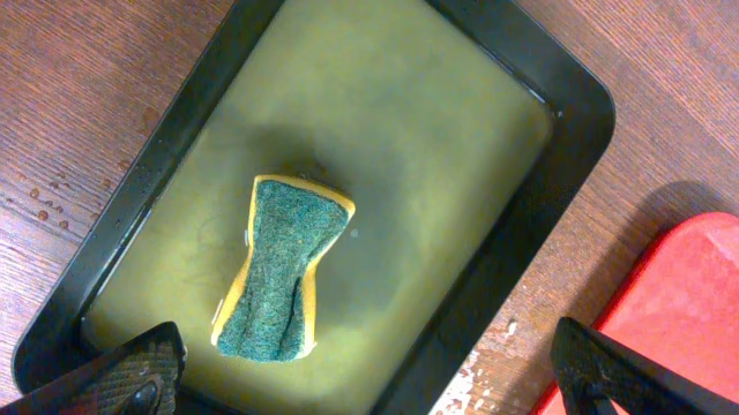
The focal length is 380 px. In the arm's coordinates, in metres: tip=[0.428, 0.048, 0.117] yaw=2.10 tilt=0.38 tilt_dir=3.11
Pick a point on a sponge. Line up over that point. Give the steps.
Sponge: at (301, 213)
Where the gripper would land: (328, 248)
Offset right in the picture: about -0.013 m
Offset up in the picture: about 0.019 m
Picture right, in the arm's axes = (cos(yaw), sin(yaw)) = (cos(2.10), sin(2.10)) = (-0.505, 0.863)
Picture up, in the arm's axes = (-sin(yaw), cos(yaw)) = (-0.863, -0.505)
Move = offset right * picture right + offset up * picture up = -0.013 * (-0.505, 0.863) + 0.019 * (-0.863, -0.505) = (-0.010, -0.021) m
Goal = tip + move = (0.428, 0.048) + (-0.010, -0.021) = (0.418, 0.027) m
Distance to move = sqrt((-0.010)^2 + (-0.021)^2) = 0.023 m
Lined up before the move (within 0.02 m)? 0.023 >= 0.02, so no
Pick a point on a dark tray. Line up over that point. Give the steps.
Dark tray: at (493, 22)
Where the gripper would land: (328, 248)
Offset right in the picture: about 0.089 m
Offset up in the picture: about 0.119 m
Picture right, in the arm's axes = (cos(yaw), sin(yaw)) = (cos(2.10), sin(2.10)) = (-0.505, 0.863)
Picture up, in the arm's axes = (-sin(yaw), cos(yaw)) = (-0.863, -0.505)
Move = offset right * picture right + offset up * picture up = 0.089 * (-0.505, 0.863) + 0.119 * (-0.863, -0.505) = (-0.148, 0.017) m
Goal = tip + move = (0.428, 0.048) + (-0.148, 0.017) = (0.280, 0.065) m
Distance to move = sqrt((-0.148)^2 + 0.017^2) = 0.149 m
Lined up before the move (within 0.02 m)? 0.149 >= 0.02, so no
